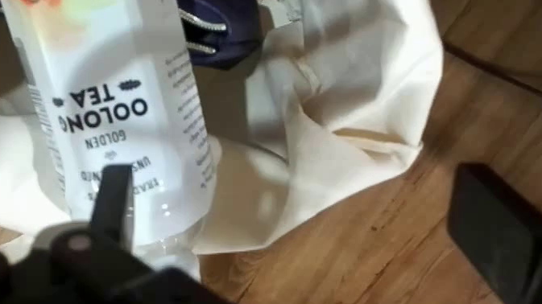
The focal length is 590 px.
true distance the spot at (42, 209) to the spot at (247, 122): 0.14 m
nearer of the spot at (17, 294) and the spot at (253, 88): the spot at (17, 294)
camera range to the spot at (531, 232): 0.14 m
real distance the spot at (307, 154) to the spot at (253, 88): 0.11 m
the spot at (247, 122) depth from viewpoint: 0.37 m
